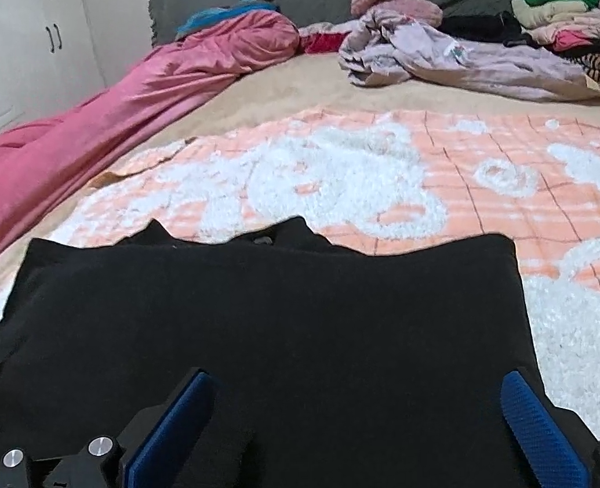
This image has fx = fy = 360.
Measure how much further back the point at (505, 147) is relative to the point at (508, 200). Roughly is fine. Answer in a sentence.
The offset in depth of the point at (505, 147) relative to the point at (508, 200) is 9 centimeters.
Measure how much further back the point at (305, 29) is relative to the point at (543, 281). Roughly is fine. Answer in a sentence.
The offset in depth of the point at (305, 29) relative to the point at (543, 281) is 131 centimeters.
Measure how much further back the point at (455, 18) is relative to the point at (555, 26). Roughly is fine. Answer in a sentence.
The offset in depth of the point at (455, 18) relative to the point at (555, 26) is 35 centimeters.
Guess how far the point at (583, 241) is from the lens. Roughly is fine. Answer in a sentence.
The point at (583, 241) lies at roughly 21 centimeters from the camera.
